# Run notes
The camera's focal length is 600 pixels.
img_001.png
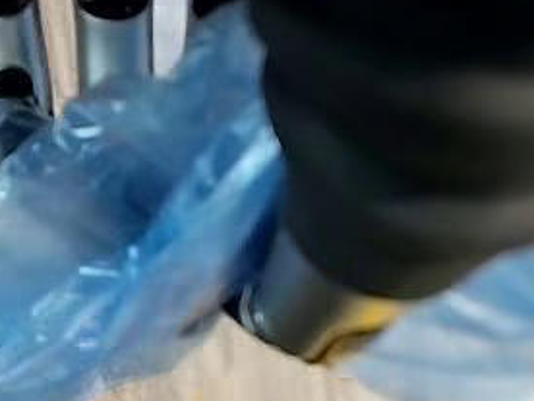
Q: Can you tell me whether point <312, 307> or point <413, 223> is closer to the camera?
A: point <413, 223>
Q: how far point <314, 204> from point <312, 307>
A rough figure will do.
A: about 26 mm
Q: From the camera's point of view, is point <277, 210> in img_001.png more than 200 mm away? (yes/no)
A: no
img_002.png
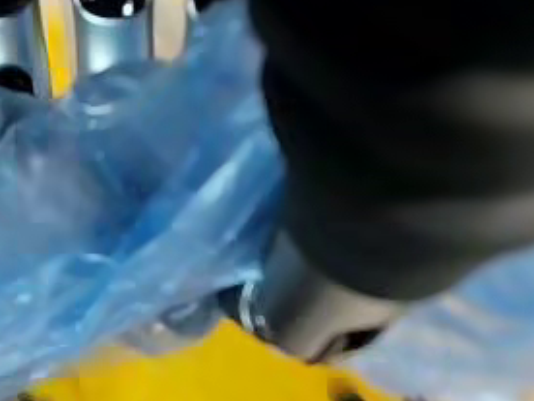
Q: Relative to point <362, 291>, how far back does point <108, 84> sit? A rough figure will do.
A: about 32 mm
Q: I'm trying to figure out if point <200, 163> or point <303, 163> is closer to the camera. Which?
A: point <303, 163>
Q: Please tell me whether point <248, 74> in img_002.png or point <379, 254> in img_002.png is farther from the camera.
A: point <248, 74> in img_002.png
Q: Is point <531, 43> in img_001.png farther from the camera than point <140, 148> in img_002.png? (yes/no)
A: no
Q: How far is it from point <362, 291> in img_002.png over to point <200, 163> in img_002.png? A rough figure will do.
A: about 37 mm
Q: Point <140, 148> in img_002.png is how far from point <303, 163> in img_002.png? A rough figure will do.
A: about 51 mm
